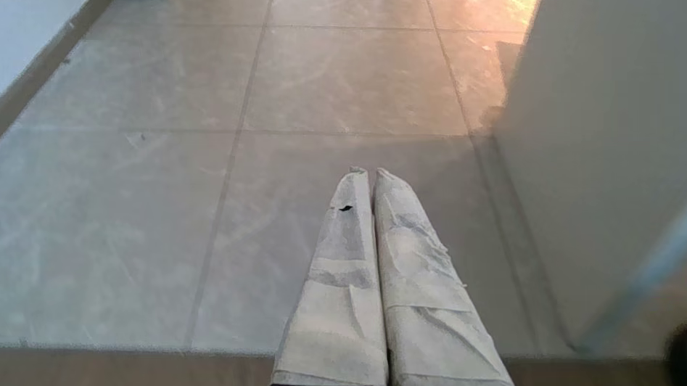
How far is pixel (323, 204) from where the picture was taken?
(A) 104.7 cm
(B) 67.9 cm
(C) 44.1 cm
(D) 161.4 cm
A

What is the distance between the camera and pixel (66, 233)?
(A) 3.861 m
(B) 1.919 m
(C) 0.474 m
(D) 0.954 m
D

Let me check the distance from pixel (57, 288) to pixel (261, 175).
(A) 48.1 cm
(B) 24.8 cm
A

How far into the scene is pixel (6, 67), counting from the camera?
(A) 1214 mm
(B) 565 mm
A

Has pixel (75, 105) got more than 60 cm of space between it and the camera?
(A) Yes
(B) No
A

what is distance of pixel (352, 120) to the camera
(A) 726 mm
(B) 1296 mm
B

